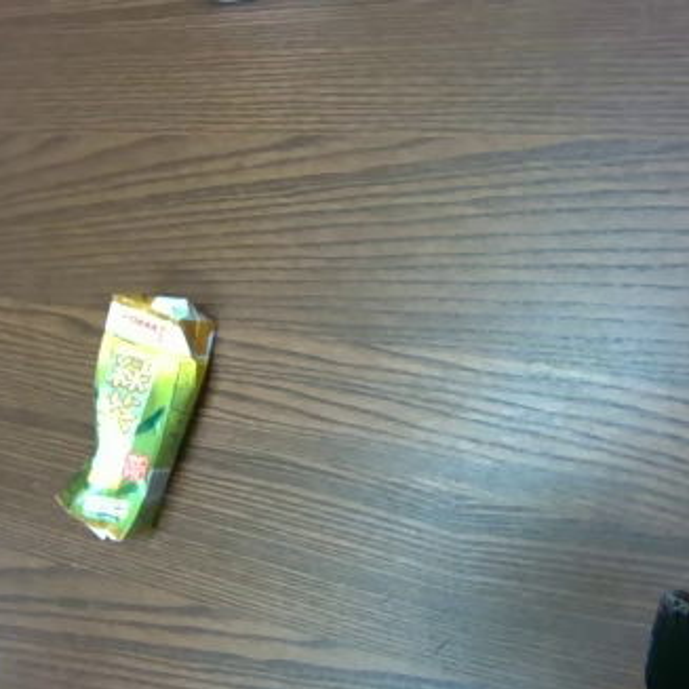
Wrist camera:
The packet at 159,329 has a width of 50 millimetres.
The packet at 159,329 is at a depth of 386 millimetres.
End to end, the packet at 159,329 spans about 140 millimetres.
